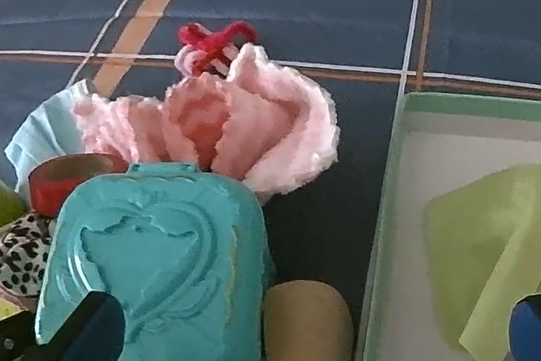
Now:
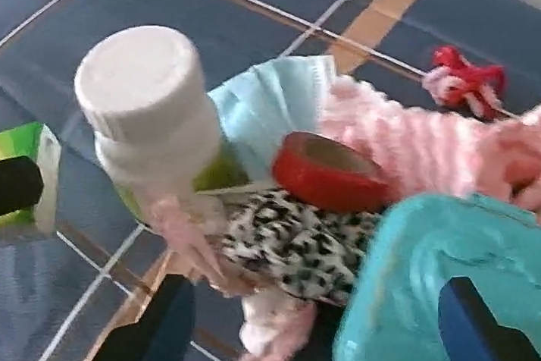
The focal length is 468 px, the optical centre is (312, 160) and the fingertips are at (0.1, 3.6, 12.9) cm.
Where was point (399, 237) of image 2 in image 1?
[60, 226]
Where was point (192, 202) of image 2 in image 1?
out of view
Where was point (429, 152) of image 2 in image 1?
[144, 135]
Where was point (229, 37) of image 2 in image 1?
[29, 94]
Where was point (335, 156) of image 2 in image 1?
[74, 169]
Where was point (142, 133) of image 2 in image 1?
out of view
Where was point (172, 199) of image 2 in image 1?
out of view
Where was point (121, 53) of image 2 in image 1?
out of view
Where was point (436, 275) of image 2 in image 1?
[80, 250]
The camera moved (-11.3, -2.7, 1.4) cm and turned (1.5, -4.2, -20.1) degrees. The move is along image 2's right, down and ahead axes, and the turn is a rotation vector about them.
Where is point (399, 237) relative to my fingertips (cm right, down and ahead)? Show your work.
Same point in image 1: (60, 226)
Lens distortion: too large to triangulate
Estimated depth ≈ 14.6 cm
Right of the camera = (x - centre x) × depth / focal length = (399 - 312) × 14.6 / 468 = 2.7 cm
Down from the camera = (y - centre y) × depth / focal length = (237 - 160) × 14.6 / 468 = 2.4 cm
Offset = (right, down, depth) - fingertips = (2.7, 2.4, 14.6) - (0.1, 3.6, 12.9) = (2.6, -1.2, 1.7) cm
Between the fingers? no
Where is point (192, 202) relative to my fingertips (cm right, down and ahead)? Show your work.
Same point in image 1: out of view, so can't triangulate
Estimated depth ≈ 18.9 cm
Right of the camera ≈ -5.0 cm
Down from the camera ≈ 1.7 cm
Offset = (right, down, depth) - fingertips = (-5.0, 1.7, 18.9) - (0.1, 3.6, 12.9) = (-5.1, -1.9, 6.0) cm
Between the fingers? no
